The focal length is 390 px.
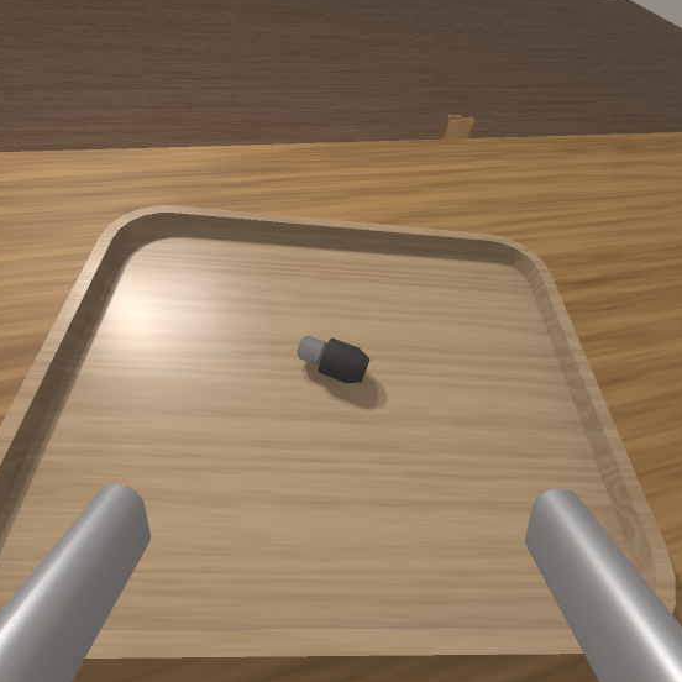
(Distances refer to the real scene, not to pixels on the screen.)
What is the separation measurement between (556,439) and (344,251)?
167 mm

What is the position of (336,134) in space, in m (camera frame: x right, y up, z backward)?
(-0.022, 1.054, -1.979)

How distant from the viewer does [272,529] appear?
0.534ft

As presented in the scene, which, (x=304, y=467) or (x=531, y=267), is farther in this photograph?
(x=531, y=267)

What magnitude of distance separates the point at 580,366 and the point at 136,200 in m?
0.302

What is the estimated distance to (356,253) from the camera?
0.860 feet

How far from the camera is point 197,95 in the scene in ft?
6.696

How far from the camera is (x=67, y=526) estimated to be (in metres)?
0.155

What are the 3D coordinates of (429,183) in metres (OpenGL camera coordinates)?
(0.074, 0.131, -0.324)

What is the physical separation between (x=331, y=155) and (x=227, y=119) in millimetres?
1953

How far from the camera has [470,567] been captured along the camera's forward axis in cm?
16.3

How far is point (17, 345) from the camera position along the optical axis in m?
0.200

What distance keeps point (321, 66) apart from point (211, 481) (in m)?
2.862

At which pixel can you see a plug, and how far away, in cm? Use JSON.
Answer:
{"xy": [335, 358], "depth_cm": 19.2}

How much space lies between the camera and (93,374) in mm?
192

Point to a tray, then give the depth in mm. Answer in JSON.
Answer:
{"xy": [311, 451], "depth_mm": 183}

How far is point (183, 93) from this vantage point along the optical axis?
204.0 centimetres

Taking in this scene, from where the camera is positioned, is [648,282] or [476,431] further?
[648,282]

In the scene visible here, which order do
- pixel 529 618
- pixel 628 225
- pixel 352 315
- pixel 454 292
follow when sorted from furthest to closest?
pixel 628 225
pixel 454 292
pixel 352 315
pixel 529 618
